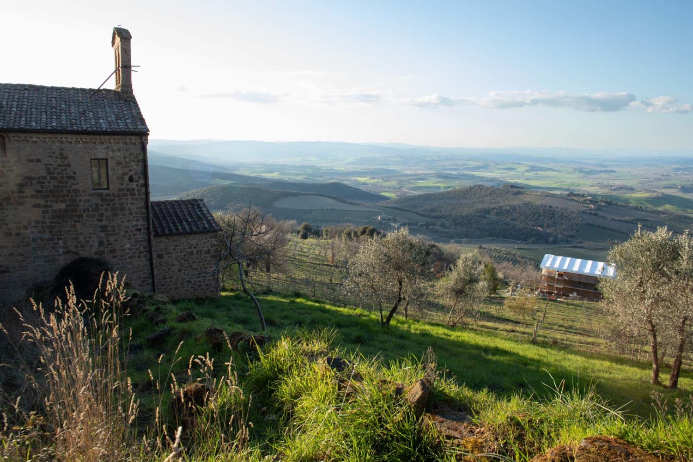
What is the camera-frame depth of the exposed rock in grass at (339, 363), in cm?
579.7
